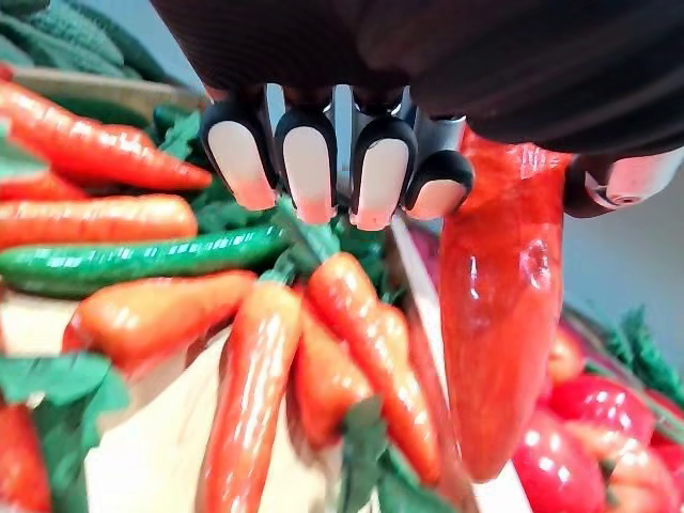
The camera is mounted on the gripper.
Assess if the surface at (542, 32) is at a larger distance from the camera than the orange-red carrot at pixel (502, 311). no
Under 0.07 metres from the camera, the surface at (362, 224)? no
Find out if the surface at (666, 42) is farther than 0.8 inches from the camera yes
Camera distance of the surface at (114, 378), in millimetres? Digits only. 110
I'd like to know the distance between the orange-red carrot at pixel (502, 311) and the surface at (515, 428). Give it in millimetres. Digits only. 42
